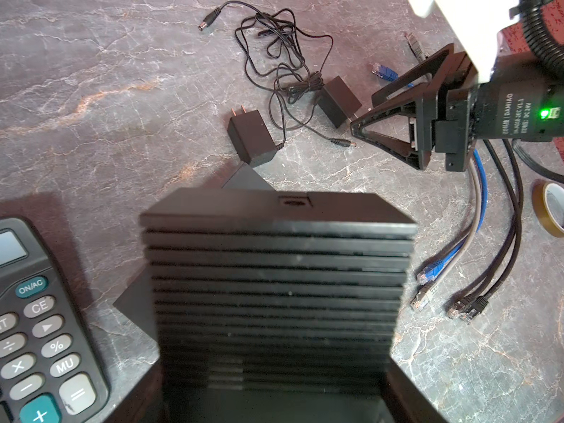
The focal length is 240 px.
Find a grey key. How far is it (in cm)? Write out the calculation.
Position in the image: (77, 394)
Edge pixels: (70, 378), (84, 409)
Size in the image = sqrt((84 - 70)^2 + (409 - 378)^2) = 34 px
True size ≈ 2.3 cm
Depth = focal length * true size / size in the image = 240 * 2.3 / 34 = 16.2 cm
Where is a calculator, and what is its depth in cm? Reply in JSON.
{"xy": [16, 372], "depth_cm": 15.9}
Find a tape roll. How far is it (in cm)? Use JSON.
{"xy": [551, 186], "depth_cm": 42.8}
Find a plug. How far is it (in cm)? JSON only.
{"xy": [247, 130], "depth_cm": 25.4}
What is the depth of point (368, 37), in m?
0.398
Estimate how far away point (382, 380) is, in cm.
7.1
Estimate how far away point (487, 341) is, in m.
0.313
